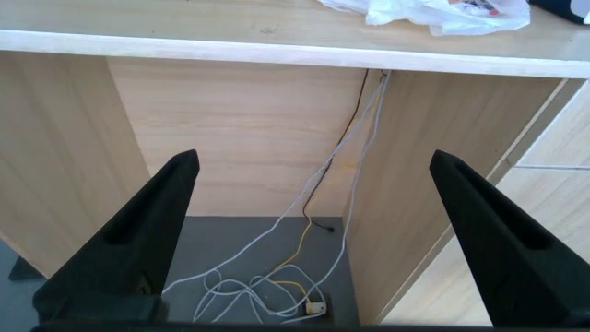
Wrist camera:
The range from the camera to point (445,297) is 77 centimetres.
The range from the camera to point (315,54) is 29 centimetres.
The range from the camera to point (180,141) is 98 centimetres.
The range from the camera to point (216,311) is 106 centimetres.
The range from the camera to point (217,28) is 31 centimetres.
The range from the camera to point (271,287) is 112 centimetres.
